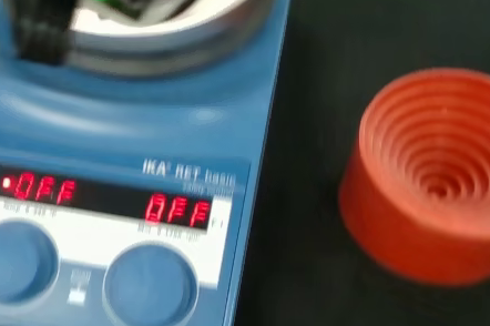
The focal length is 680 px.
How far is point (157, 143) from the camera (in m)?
0.306
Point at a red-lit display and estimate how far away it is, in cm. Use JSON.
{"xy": [152, 206], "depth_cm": 29.7}
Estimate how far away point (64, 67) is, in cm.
31.9
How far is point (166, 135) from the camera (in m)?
0.307
